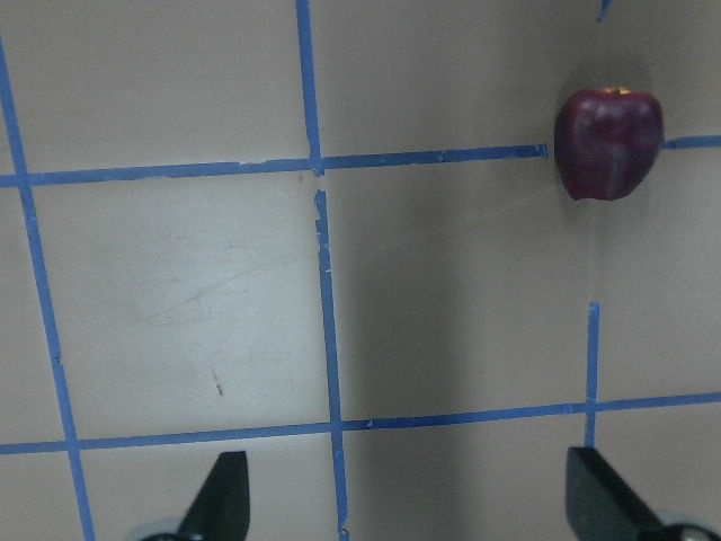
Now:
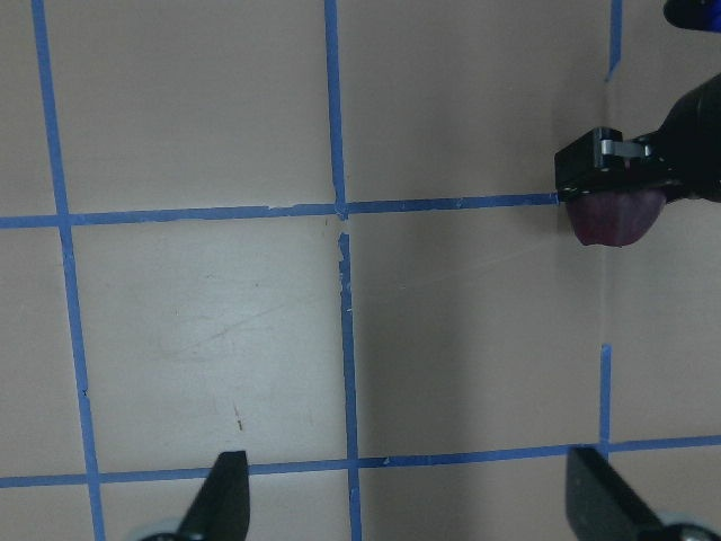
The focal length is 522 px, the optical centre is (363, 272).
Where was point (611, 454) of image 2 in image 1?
[597, 413]
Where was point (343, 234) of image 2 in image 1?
[319, 192]
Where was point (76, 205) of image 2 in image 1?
[34, 164]
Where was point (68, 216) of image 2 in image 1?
[27, 176]
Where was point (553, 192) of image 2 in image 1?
[540, 143]
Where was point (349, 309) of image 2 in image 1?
[328, 270]
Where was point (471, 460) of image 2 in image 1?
[457, 421]
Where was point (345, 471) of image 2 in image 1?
[328, 434]
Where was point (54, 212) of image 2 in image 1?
[12, 171]
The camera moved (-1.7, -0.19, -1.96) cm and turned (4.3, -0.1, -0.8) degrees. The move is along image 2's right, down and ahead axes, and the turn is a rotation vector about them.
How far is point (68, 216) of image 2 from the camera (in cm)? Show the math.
In image 1: (27, 176)
Lens distortion: small
With the camera's turn undone = (27, 176) rotated by (-4.3, 0.1, 0.8) degrees = (33, 212)
Parallax in x = 33 - 68 = -35 px
Pixels from centre = 33 - 363 = -330 px
Depth = (focal length * move right - pixels from centre * move ahead) / parallax = (522 * (-1.7) - (-330) * (-1.96)) / (-35) = (-887.4 - 646.8) / (-35) = -1534.2 / (-35) = 43.8 cm
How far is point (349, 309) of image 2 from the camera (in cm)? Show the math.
In image 1: (328, 270)
Lens distortion: small
With the camera's turn undone = (328, 270) rotated by (-4.3, 0.1, 0.8) degrees = (329, 309)
Parallax in x = 329 - 349 = -20 px
Pixels from centre = 329 - 363 = -34 px
Depth = (focal length * move right - pixels from centre * move ahead) / parallax = (522 * (-1.7) - (-34) * (-1.96)) / (-20) = (-887.4 - 66.64) / (-20) = -954.04 / (-20) = 47.7 cm
